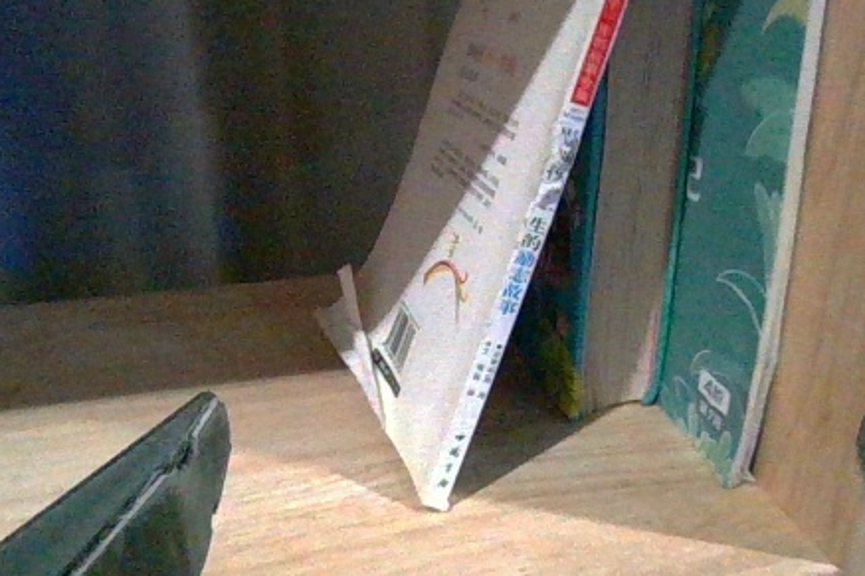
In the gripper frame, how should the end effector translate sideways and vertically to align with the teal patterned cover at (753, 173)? Right 8.4 cm, down 3.4 cm
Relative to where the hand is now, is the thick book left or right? Right
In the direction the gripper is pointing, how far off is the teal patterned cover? 16.1 cm
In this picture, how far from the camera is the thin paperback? 25.5 cm
